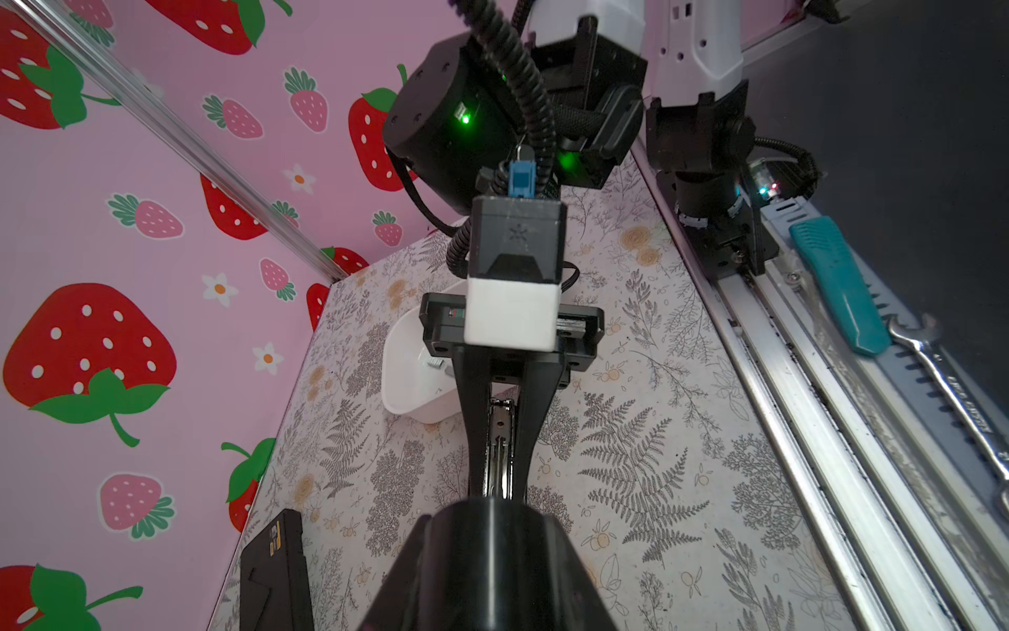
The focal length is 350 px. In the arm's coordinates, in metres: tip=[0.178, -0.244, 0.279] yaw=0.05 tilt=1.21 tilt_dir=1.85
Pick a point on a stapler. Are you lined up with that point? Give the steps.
Stapler: at (500, 432)
Where the gripper would land if it went straight down: (487, 535)
Gap right in the image: about -0.030 m, ignoring height (the point only appears right of the landing spot because of the viewpoint)
Gap up in the image: about 0.058 m
Image right, in the arm's axes = (cos(yaw), sin(yaw)) = (cos(0.05), sin(0.05)) = (0.999, 0.050)
Image up, in the arm's axes = (-sin(yaw), cos(yaw)) = (-0.050, 0.999)
Move = gap right * image right + gap up * image up = -0.030 * (0.999, 0.050) + 0.058 * (-0.050, 0.999) = (-0.033, 0.056) m
New position = tip + move = (0.178, -0.244) + (-0.033, 0.056) = (0.145, -0.188) m
Length of the move = sqrt((-0.033)^2 + 0.056^2) = 0.065 m
Lined up (within 0.02 m)? 0.065 >= 0.02, so no
